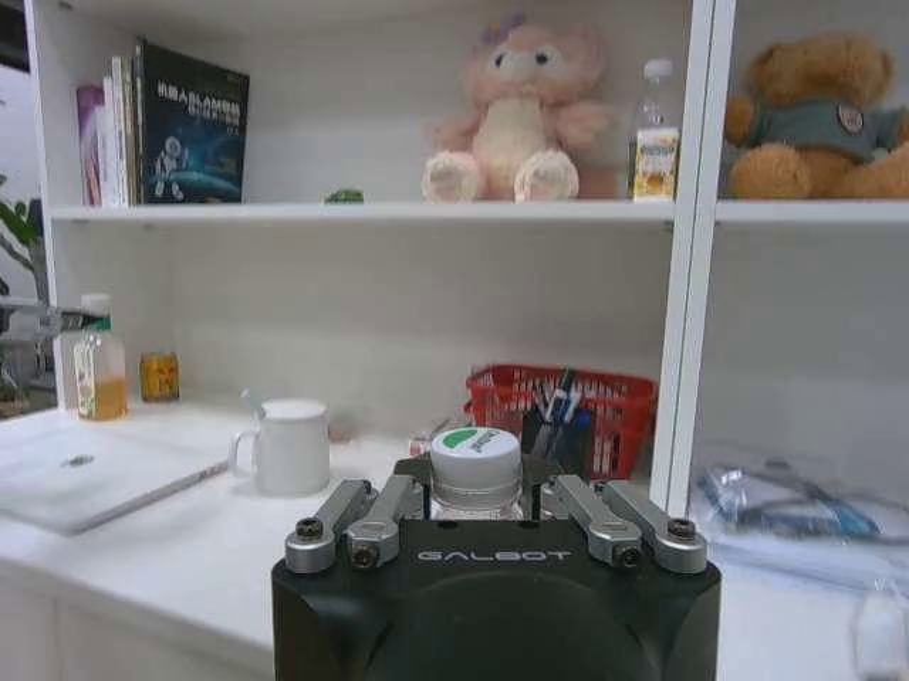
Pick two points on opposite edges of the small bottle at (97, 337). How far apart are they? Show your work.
True size ~ 20.4 cm
Edges: (95, 293), (103, 418)
Size in pixels = sqrt((103 - 95)**2 + (418 - 293)**2) = 125 px
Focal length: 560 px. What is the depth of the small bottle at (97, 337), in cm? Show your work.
Distance from the camera = focal length * true size / size in pixels = 560 * 20.4 / 125 = 91.4 cm
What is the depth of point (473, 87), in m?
0.764
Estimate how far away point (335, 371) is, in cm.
102.7
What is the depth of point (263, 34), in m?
0.983
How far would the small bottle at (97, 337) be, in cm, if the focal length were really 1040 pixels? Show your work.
Distance from the camera = focal length * true size / size in pixels = 1040 * 20.4 / 125 = 169.7 cm
